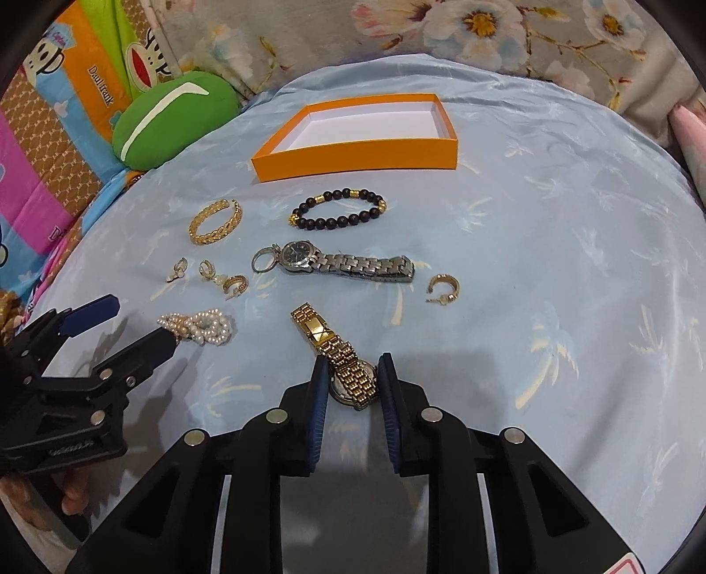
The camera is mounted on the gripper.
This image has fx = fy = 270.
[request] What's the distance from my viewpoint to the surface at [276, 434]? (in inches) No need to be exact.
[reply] Maybe 3 in.
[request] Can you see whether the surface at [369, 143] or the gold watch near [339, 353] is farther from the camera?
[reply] The surface at [369, 143] is more distant.
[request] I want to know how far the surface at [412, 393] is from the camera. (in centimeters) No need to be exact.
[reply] It's about 9 cm away.
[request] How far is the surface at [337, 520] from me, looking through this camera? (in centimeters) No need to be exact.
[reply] About 9 cm.
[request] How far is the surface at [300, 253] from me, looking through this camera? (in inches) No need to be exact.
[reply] 7 in or so.
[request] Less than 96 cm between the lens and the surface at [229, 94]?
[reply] yes
